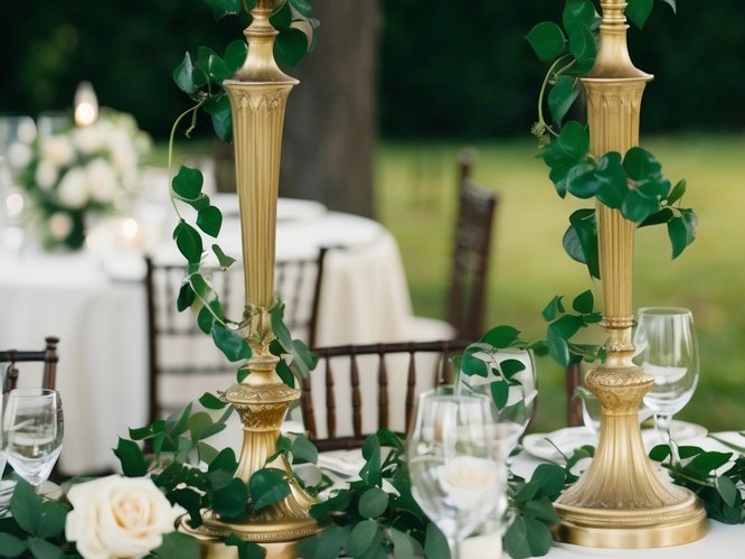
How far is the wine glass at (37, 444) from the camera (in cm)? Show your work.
Opposite edges: (39, 390), (37, 487)
Real span ~ 13.4 cm
Span in the image = sqrt((39 - 37)**2 + (487 - 390)**2) = 97 px
Focal length ~ 3710 px
Distance = focal length * real span / span in the image = 3710 * 13.4 / 97 = 512.5 cm
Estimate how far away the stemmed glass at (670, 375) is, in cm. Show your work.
Opposite edges: (672, 307), (672, 453)
Real span ~ 21.9 cm
Span in the image = 453 - 307 = 146 px
Distance = focal length * real span / span in the image = 3710 * 21.9 / 146 = 556.5 cm
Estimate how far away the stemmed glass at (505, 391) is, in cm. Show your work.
Opposite edges: (504, 349), (505, 459)
Real span ~ 15.4 cm
Span in the image = sqrt((505 - 504)**2 + (459 - 349)**2) = 110 px
Distance = focal length * real span / span in the image = 3710 * 15.4 / 110 = 519.4 cm
